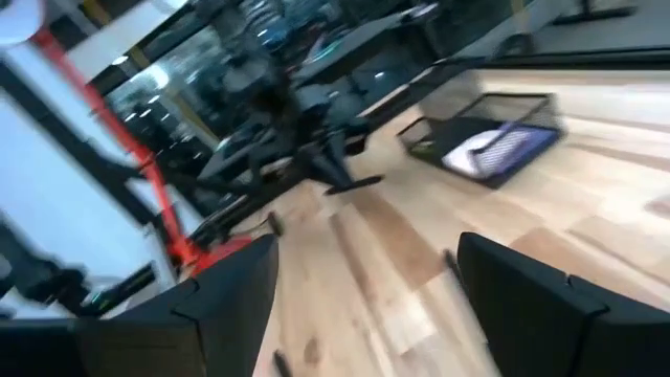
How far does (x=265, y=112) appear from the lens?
0.469 metres

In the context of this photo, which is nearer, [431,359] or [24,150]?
[431,359]

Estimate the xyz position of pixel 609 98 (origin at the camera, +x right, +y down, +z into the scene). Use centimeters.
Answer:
(31.0, -10.5, 39.1)

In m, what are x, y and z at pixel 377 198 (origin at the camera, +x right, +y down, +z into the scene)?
(0.048, 0.014, 0.493)

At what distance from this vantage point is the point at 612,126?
35.2 centimetres

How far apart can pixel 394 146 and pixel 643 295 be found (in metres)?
0.439

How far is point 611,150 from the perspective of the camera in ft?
1.071

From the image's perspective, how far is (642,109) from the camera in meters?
0.349

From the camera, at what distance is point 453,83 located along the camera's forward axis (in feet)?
1.449

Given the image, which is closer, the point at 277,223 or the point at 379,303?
the point at 379,303

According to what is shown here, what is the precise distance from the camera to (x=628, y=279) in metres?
0.225

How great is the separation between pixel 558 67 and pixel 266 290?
586 millimetres

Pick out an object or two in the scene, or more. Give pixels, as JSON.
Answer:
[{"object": "organizer", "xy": [487, 136]}]

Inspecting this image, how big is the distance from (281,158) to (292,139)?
0.029m

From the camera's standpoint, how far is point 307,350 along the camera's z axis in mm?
328

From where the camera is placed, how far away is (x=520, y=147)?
0.381 m

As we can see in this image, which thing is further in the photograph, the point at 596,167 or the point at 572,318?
the point at 596,167

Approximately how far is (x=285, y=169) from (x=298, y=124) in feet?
0.214
